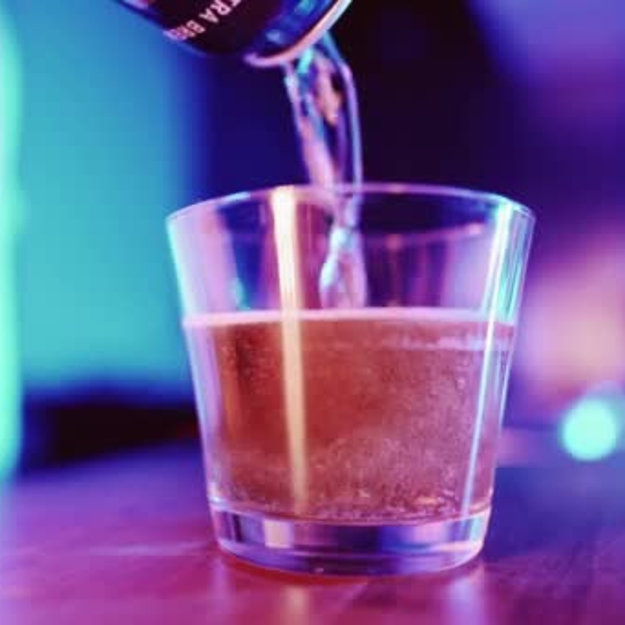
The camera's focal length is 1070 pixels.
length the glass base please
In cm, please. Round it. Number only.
6
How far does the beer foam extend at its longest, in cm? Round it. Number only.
8
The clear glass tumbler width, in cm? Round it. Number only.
9
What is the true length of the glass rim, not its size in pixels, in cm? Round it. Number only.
9
